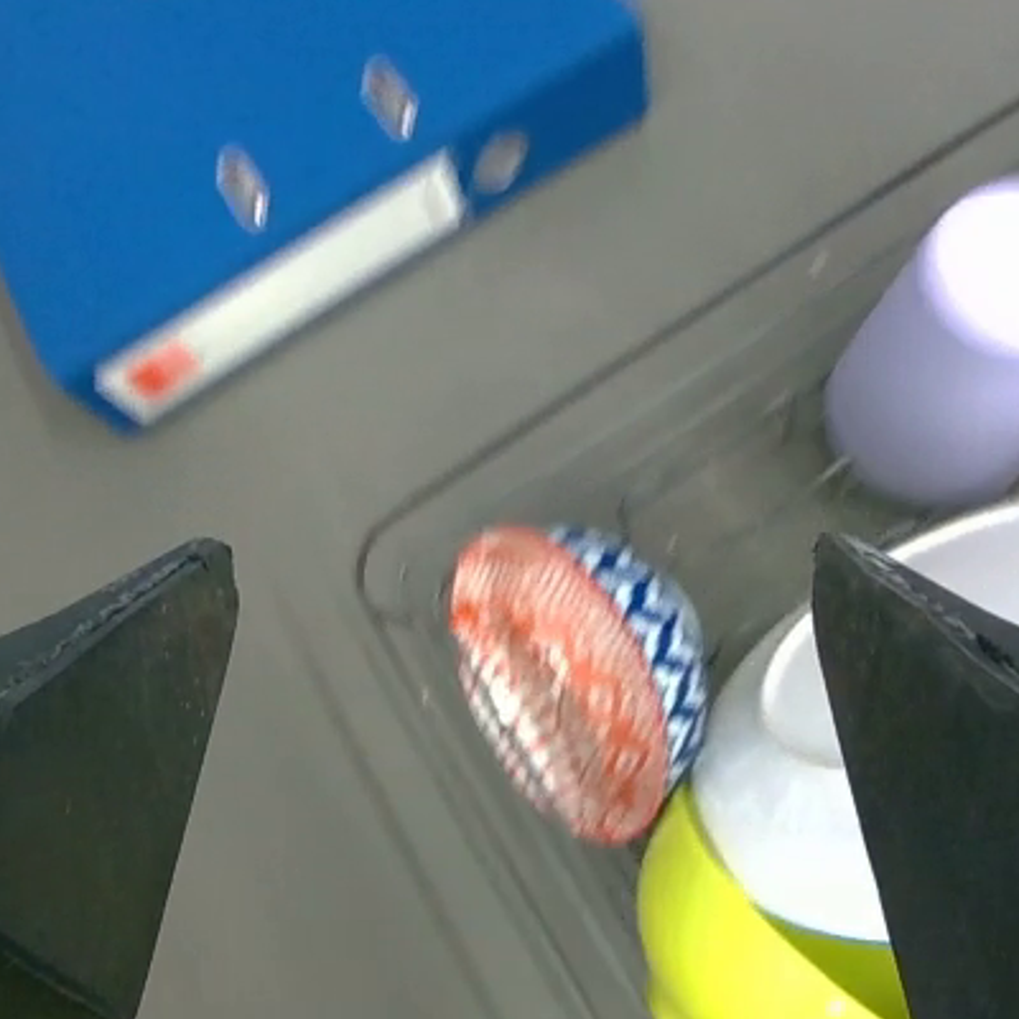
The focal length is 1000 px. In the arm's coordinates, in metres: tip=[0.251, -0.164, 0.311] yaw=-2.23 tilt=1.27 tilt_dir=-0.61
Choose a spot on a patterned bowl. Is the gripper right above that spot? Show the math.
Patterned bowl: at (566, 673)
Spot straight below the gripper: (616, 716)
Error right in the image ~ -0.017 m
Error up in the image ~ 0.016 m
Image right, in the arm's axes = (cos(yaw), sin(yaw)) = (cos(-2.23), sin(-2.23)) = (-0.612, -0.790)
Image up, in the arm's axes = (-sin(yaw), cos(yaw)) = (0.790, -0.612)
Move = error right * image right + error up * image up = -0.017 * (-0.612, -0.790) + 0.016 * (0.790, -0.612) = (0.023, 0.004) m
Goal = tip + move = (0.251, -0.164) + (0.023, 0.004) = (0.274, -0.160) m
Length of the move = sqrt(0.023**2 + 0.004**2) = 0.023 m
Lined up (within 0.02 m)? 0.023 >= 0.02, so no
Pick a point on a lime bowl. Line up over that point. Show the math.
Lime bowl: at (780, 943)
Spot straight below the gripper: (616, 716)
Error right in the image ~ 0.044 m
Error up in the image ~ -0.063 m
Image right, in the arm's axes = (cos(yaw), sin(yaw)) = (cos(-2.23), sin(-2.23)) = (-0.612, -0.790)
Image up, in the arm's axes = (-sin(yaw), cos(yaw)) = (0.790, -0.612)
Move = error right * image right + error up * image up = 0.044 * (-0.612, -0.790) + (-0.063) * (0.790, -0.612) = (-0.077, 0.004) m
Goal = tip + move = (0.251, -0.164) + (-0.077, 0.004) = (0.174, -0.160) m
Length of the move = sqrt((-0.077)**2 + 0.004**2) = 0.077 m
Lined up before moving (within 0.02 m)? 0.077 >= 0.02, so no
